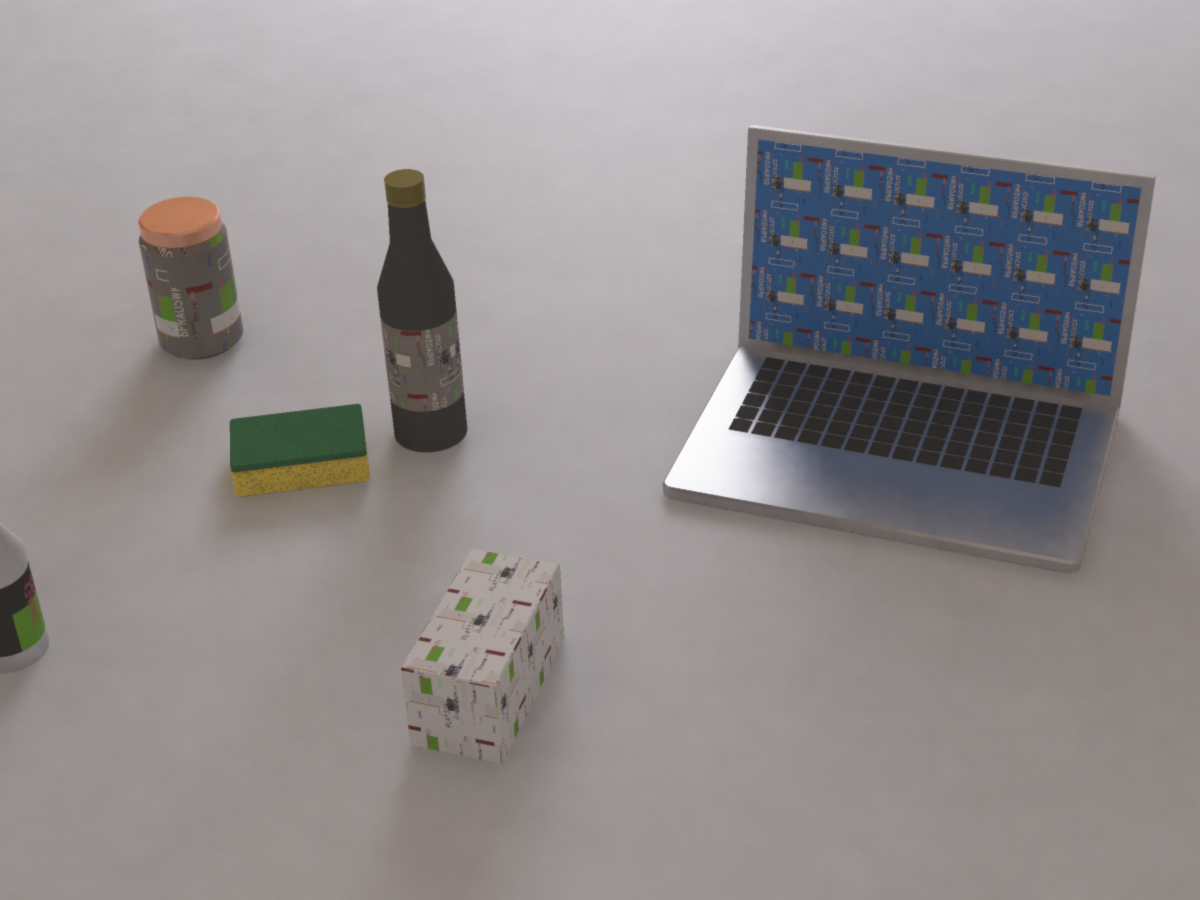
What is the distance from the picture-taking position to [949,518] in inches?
56.24

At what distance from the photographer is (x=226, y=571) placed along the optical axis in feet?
4.683

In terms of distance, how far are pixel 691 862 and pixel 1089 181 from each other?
0.628m

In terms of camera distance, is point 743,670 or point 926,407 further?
point 926,407

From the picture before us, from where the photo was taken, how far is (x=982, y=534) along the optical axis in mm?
1412

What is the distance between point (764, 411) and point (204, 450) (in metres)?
0.456

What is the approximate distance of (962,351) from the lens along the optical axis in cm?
156.4

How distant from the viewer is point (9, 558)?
130.2 cm

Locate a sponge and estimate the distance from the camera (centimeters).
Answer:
(298, 450), 149.9 centimeters

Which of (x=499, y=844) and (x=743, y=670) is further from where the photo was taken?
(x=743, y=670)

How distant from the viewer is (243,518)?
1.480 metres

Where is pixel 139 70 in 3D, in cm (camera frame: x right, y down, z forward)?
(-52.4, -43.2, 217.8)

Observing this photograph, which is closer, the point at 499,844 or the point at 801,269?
the point at 499,844

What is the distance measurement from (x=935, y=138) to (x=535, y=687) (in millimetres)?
910

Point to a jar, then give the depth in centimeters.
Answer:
(190,277), 161.7 centimeters

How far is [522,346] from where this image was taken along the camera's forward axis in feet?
5.475

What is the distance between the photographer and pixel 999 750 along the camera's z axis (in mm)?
1246

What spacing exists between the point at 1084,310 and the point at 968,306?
0.300 ft

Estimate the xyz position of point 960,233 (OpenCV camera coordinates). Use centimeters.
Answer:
(28.6, -17.2, 151.9)
